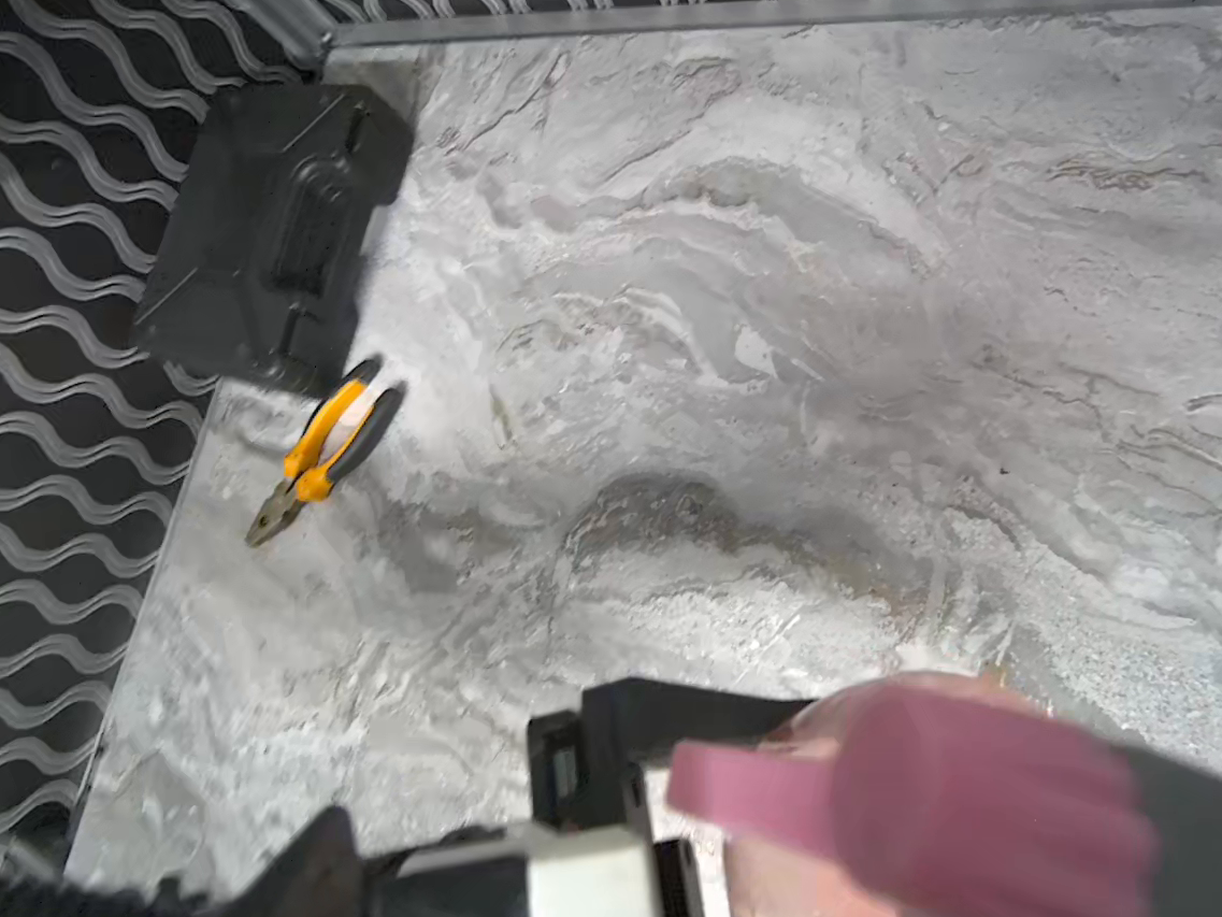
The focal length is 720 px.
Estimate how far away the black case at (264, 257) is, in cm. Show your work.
Real size ~ 22.9 cm
Edge pixels: (230, 376), (315, 85)
Apparent size = sqrt((315 - 230)**2 + (376 - 85)**2) = 303 px
Distance from the camera = focal length * real size / apparent size = 720 * 22.9 / 303 = 54.4 cm
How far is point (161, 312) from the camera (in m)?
0.59
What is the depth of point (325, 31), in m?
0.71
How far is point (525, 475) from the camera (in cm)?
50.5
